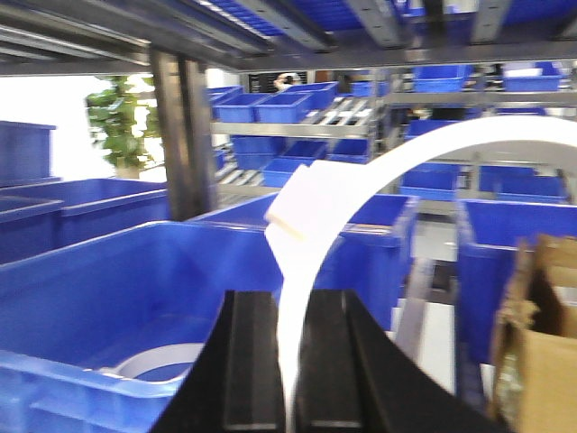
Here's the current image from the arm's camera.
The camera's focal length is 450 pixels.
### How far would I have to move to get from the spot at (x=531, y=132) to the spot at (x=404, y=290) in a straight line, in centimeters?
79.8cm.

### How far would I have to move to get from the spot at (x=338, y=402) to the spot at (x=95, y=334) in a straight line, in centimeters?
60.4cm.

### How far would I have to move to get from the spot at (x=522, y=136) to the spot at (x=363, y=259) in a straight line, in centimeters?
55.8cm.

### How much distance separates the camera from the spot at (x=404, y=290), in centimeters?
85.9cm.

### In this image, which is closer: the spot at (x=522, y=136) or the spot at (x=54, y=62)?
The spot at (x=522, y=136).

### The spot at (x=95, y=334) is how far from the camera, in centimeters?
60.5cm.

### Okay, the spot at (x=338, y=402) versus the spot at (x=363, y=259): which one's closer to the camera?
The spot at (x=338, y=402).

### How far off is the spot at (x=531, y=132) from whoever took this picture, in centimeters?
10.1cm.

